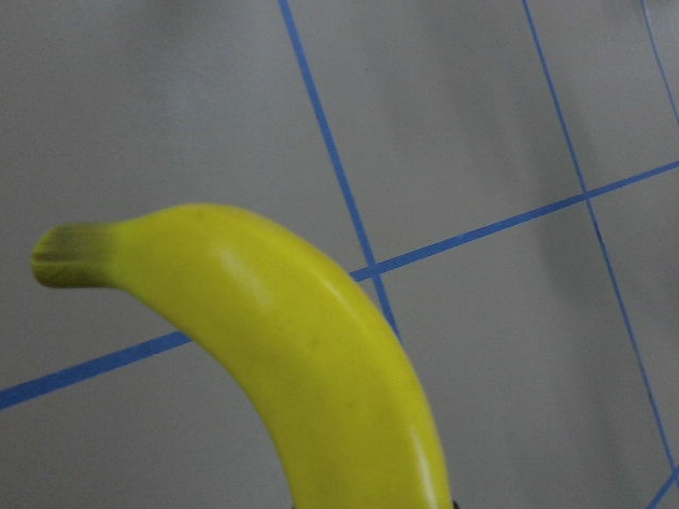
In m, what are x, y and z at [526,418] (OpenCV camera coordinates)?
(0.197, 0.172, 0.523)

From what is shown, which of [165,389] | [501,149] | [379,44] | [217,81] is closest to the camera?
[165,389]

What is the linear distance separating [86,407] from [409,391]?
10.48 inches

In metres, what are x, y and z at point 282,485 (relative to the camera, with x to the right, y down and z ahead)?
(-0.041, 0.167, 0.360)

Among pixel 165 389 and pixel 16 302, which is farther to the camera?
pixel 165 389

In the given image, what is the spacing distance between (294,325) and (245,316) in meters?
0.010

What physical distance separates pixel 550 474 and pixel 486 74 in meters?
0.454

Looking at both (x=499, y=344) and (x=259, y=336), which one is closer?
(x=259, y=336)

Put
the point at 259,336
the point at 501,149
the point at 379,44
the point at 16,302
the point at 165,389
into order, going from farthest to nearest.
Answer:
the point at 501,149 > the point at 379,44 > the point at 165,389 > the point at 16,302 > the point at 259,336

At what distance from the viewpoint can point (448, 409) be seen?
0.463 m

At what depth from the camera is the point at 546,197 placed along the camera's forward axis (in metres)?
0.617

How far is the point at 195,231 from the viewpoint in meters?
0.114

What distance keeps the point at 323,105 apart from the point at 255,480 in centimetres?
30.9

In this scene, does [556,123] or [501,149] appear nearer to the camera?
[501,149]

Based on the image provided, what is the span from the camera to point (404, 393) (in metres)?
0.102

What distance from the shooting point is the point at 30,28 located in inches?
12.57

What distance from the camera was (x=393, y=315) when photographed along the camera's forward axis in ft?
1.467

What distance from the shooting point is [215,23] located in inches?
15.63

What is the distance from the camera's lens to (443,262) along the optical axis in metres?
0.496

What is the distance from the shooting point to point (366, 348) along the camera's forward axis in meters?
0.103

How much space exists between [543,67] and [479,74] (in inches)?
5.75

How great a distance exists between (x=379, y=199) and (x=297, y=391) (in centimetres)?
37.2

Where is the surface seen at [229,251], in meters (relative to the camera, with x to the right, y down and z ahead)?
(-0.024, -0.001, 0.110)
